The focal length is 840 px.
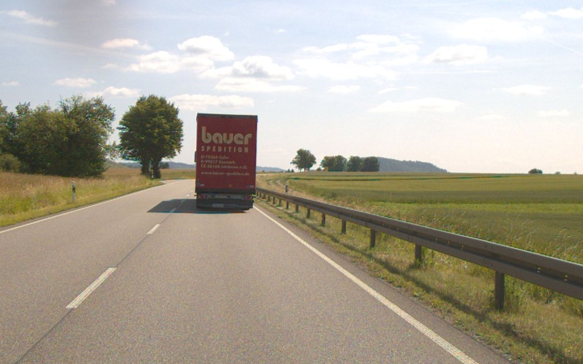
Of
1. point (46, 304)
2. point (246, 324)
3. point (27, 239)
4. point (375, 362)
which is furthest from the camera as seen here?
point (27, 239)

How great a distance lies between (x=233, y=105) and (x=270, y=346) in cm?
2727

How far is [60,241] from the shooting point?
18413 mm

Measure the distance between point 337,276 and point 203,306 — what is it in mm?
3716

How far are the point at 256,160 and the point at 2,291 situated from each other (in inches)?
938

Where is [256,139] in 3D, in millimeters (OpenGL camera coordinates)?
(-1435, 1629, -34265)

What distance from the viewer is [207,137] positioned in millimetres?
34351

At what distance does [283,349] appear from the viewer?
24.6 ft

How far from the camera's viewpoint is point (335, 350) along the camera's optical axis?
746 cm

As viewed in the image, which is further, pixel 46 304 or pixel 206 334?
pixel 46 304

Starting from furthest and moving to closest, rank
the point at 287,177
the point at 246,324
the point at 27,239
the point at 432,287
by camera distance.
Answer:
the point at 287,177 > the point at 27,239 > the point at 432,287 > the point at 246,324

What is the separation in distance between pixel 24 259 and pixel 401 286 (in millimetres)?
6738

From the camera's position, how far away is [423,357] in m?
7.24

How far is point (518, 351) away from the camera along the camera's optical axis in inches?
298

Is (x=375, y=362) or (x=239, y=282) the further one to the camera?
(x=239, y=282)

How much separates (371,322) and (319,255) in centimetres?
756

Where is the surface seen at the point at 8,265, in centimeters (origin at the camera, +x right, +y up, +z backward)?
(-471, -132, -1372)

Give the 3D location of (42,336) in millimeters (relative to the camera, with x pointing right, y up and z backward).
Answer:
(-2359, -1399, -7858)

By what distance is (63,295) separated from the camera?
10.2 m

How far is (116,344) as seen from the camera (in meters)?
7.48

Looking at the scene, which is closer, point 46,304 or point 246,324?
point 246,324

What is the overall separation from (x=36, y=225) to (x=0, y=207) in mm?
7770

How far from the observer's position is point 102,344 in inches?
294
